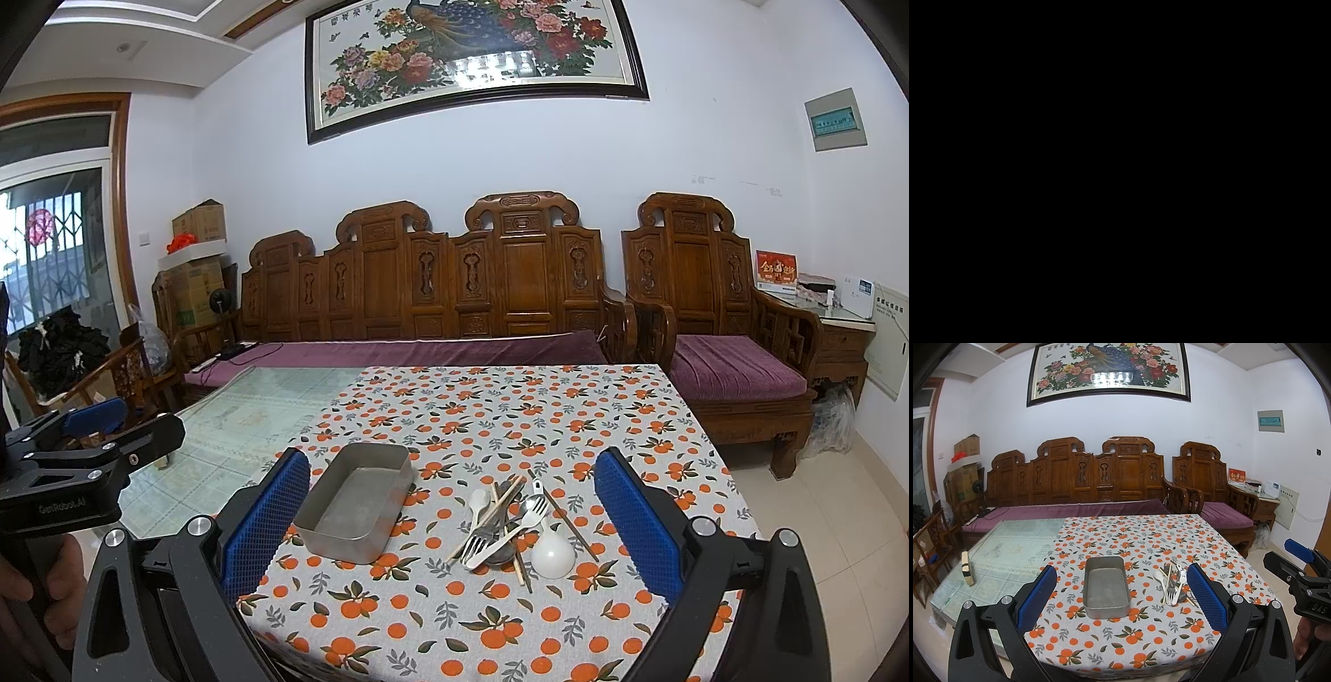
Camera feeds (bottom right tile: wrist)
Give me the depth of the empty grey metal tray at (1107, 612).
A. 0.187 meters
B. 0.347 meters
B
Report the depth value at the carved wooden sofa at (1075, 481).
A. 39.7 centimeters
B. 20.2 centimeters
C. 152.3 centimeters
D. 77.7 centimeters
C
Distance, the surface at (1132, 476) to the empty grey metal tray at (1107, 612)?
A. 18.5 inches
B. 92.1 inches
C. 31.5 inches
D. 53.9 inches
D
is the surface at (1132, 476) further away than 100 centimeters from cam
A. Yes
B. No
A
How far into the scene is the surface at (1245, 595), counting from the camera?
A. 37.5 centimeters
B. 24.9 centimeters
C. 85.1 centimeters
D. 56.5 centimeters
A
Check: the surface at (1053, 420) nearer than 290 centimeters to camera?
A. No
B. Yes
B
